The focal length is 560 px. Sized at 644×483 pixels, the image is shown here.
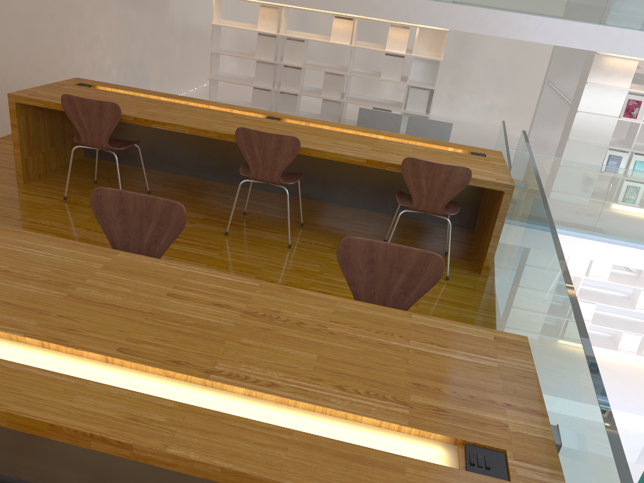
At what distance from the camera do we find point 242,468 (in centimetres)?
113

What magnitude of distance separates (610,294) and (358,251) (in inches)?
269

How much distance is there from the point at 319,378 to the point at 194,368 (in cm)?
32

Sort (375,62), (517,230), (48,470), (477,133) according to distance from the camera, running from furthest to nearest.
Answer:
(375,62) → (477,133) → (517,230) → (48,470)

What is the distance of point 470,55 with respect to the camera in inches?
407

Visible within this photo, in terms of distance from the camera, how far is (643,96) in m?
6.50

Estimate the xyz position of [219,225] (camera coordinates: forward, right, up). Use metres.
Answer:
(3.60, -0.66, 0.10)

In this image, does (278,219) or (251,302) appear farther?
(278,219)

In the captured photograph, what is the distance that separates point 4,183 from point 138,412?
315cm

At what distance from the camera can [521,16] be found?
203 inches

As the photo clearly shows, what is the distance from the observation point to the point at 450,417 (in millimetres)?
1353

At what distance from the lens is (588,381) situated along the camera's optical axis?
1308 mm

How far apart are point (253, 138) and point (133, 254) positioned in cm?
148

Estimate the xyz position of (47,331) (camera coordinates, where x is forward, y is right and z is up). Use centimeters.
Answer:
(145, -71, -23)

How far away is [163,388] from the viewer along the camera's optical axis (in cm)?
135

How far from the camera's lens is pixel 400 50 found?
21.9 ft

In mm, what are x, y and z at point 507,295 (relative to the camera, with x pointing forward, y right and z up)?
(2778, 922, -268)

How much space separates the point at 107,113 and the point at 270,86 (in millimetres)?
3984

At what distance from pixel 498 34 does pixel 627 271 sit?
161 inches

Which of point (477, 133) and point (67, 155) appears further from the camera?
point (477, 133)

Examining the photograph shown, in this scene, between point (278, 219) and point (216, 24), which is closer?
point (278, 219)

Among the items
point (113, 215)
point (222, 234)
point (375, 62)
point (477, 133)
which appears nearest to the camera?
point (113, 215)

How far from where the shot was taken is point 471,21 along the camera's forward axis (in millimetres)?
5254
